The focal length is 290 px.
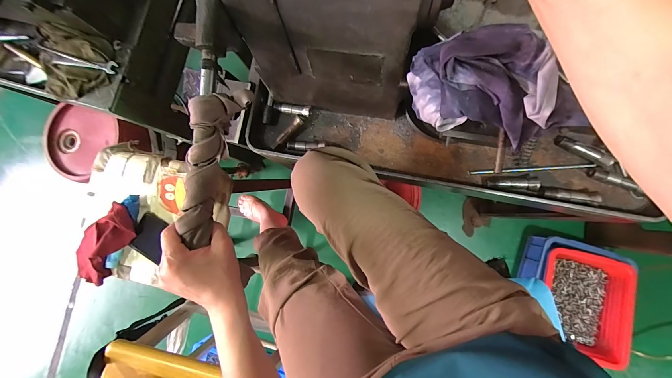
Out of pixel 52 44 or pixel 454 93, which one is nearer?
pixel 454 93

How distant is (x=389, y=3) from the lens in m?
0.277

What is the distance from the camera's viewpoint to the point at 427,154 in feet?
1.666

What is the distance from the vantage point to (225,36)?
0.332 meters

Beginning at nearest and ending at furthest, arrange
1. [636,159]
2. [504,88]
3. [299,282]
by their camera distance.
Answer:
[636,159], [504,88], [299,282]

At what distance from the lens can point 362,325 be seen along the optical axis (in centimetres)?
42.6

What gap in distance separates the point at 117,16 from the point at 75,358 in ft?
5.024

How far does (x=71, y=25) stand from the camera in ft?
1.712

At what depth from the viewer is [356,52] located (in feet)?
1.144

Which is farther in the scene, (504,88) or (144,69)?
(144,69)

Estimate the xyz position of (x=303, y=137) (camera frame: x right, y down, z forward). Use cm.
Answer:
(-6.1, -9.6, 53.8)

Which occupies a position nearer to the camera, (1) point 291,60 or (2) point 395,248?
(2) point 395,248

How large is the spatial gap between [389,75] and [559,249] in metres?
0.925

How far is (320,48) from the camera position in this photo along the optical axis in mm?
353

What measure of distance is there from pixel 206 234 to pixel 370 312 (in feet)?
0.907

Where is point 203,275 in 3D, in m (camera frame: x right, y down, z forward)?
(-0.139, 0.091, 0.300)

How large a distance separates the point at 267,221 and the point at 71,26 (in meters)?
0.618

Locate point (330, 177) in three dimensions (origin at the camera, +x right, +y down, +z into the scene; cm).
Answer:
(-0.8, -1.6, 38.2)

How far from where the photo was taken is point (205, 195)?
31.8 centimetres

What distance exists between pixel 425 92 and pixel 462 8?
12.6cm

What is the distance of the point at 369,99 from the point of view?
0.465 metres

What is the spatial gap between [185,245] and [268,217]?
618 mm

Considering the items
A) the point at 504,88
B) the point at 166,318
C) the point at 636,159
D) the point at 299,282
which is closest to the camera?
the point at 636,159
